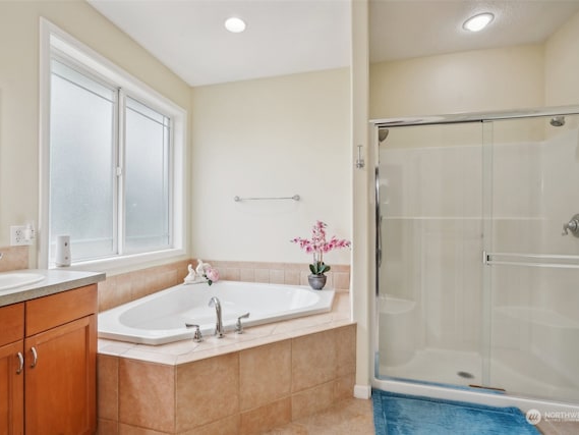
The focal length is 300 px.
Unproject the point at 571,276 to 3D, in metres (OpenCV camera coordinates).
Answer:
(1.83, 0.38, 2.05)

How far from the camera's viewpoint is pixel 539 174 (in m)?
2.15

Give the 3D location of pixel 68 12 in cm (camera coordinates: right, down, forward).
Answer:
(-134, -123, 175)

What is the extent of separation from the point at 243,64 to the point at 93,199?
1.68 m

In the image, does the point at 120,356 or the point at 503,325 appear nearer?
the point at 120,356

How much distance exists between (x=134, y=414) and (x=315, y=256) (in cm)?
174

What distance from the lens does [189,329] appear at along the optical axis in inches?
64.7

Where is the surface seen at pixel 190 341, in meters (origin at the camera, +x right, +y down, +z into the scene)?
(-0.53, 0.66, 1.57)

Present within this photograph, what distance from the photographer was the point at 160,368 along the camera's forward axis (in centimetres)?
135

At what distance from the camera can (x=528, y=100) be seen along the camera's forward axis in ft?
8.24

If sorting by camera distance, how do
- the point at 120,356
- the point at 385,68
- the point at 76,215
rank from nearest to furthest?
1. the point at 120,356
2. the point at 76,215
3. the point at 385,68

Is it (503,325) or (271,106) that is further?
(271,106)

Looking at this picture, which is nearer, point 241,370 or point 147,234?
point 241,370

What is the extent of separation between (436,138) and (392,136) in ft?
1.24

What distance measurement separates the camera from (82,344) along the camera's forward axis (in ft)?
4.42

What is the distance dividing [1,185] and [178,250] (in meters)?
1.55

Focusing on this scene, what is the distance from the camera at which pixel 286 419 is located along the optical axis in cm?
165

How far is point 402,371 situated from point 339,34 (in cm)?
250

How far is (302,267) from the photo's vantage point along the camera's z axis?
2804 millimetres

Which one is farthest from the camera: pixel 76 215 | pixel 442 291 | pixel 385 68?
pixel 385 68

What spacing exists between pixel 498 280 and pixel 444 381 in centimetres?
81

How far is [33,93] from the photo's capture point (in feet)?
5.09

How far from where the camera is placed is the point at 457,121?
2037 millimetres
